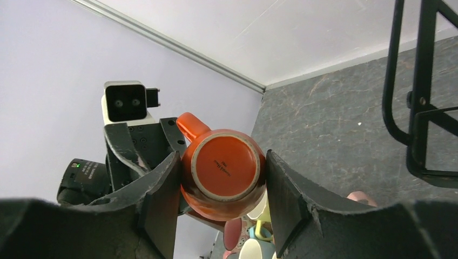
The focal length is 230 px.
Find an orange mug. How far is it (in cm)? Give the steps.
Location: (223, 178)
Endpoints: (220, 129), (226, 221)
Size in pixels = sqrt((226 - 220)^2 + (221 - 129)^2) = 92 px
Actual size: about 5.2 cm
Depth = focal length * actual size / size in pixels = 230 * 5.2 / 92 = 13.0 cm
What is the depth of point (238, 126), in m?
0.97
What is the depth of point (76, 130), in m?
0.75
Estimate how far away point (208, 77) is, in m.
0.91
